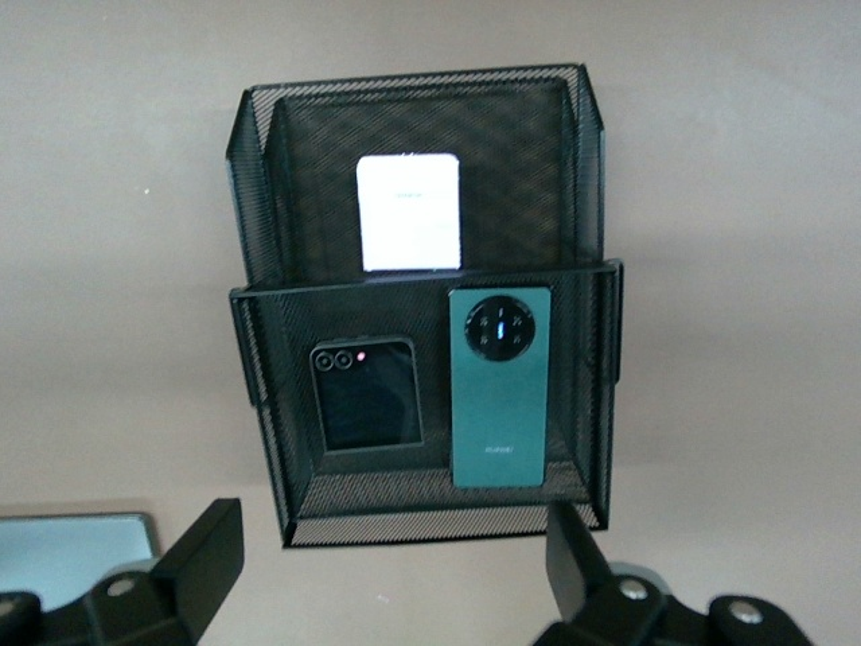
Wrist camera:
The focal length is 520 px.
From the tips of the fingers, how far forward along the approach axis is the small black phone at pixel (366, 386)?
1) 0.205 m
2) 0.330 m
1)
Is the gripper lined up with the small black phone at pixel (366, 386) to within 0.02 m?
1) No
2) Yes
1)
